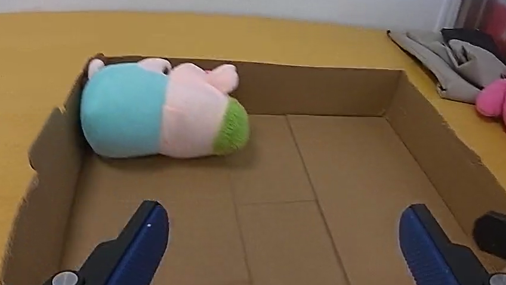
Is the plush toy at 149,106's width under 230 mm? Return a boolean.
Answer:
true
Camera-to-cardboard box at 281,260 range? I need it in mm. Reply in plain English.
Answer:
308 mm, roughly.
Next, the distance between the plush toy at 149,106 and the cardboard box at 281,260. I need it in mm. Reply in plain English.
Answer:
That's roughly 190 mm.
